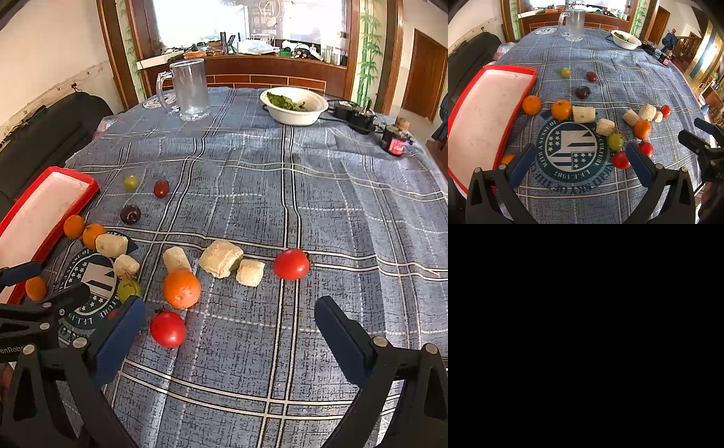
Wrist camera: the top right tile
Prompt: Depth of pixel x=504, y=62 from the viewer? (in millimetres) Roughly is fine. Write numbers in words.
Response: Two hundred fifty-seven millimetres.

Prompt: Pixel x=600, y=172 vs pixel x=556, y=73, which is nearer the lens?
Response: Pixel x=600, y=172.

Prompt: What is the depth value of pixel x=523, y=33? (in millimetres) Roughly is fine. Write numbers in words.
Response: Eight hundred eighty-two millimetres.

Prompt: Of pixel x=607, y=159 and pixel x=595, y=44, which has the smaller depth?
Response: Pixel x=607, y=159.

